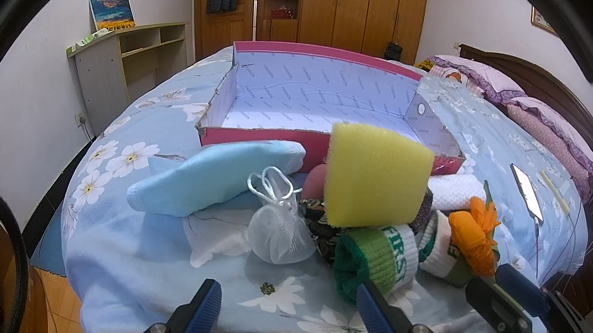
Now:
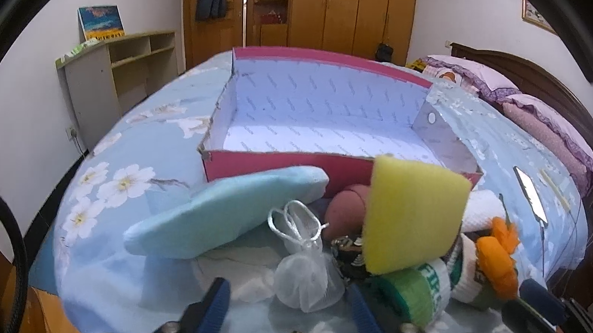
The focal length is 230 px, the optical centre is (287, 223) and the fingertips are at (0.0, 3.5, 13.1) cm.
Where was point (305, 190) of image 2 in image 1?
[283, 160]
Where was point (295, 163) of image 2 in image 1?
[276, 138]
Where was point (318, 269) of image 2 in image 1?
[286, 221]
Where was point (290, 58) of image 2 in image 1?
[286, 51]
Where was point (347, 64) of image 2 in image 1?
[339, 57]
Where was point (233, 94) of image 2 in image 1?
[233, 83]
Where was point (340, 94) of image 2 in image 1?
[333, 85]
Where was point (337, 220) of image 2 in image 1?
[313, 188]
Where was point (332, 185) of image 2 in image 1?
[309, 158]
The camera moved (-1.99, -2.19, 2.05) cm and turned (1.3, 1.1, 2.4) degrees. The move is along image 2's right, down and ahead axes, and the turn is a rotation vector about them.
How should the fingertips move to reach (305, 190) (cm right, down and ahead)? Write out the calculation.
Match in image 1: (283, 160)
Lens distortion: small
With the camera's turn undone = (283, 160) rotated by (-1.3, -1.1, -2.4) degrees = (276, 166)
Shift in x = 276 - 305 = -29 px
Pixels from centre = 276 - 287 = -11 px
Depth = (focal length × move right - pixels from centre × move ahead) / shift = (230 × (-1.99) - (-11) × 2.05) / (-29) = (-457.7 - (-22.55)) / (-29) = -435.15 / (-29) = 15.0 cm
Right of the camera = (x - centre x) × depth / focal length = (305 - 287) × 15.0 / 230 = 1.2 cm
Down from the camera = (y - centre y) × depth / focal length = (190 - 223) × 15.0 / 230 = -2.2 cm
Offset = (right, down, depth) - fingertips = (1.2, -2.2, 15.0) - (0.0, 3.5, 13.1) = (1.2, -5.7, 1.9) cm
Would the fingertips close on that exact spot? no
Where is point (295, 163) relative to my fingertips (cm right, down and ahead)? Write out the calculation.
Match in image 1: (276, 138)
Lens distortion: small
With the camera's turn undone = (276, 138) rotated by (-1.3, -1.1, -2.4) degrees = (268, 144)
Shift in x = 268 - 295 = -27 px
Pixels from centre = 268 - 287 = -19 px
Depth = (focal length × move right - pixels from centre × move ahead) / shift = (230 × (-1.99) - (-19) × 2.05) / (-27) = (-457.7 - (-38.95)) / (-27) = -418.75 / (-27) = 15.5 cm
Right of the camera = (x - centre x) × depth / focal length = (295 - 287) × 15.5 / 230 = 0.5 cm
Down from the camera = (y - centre y) × depth / focal length = (163 - 223) × 15.5 / 230 = -4.0 cm
Offset = (right, down, depth) - fingertips = (0.5, -4.0, 15.5) - (0.0, 3.5, 13.1) = (0.5, -7.5, 2.4) cm
Would the fingertips close on that exact spot? no
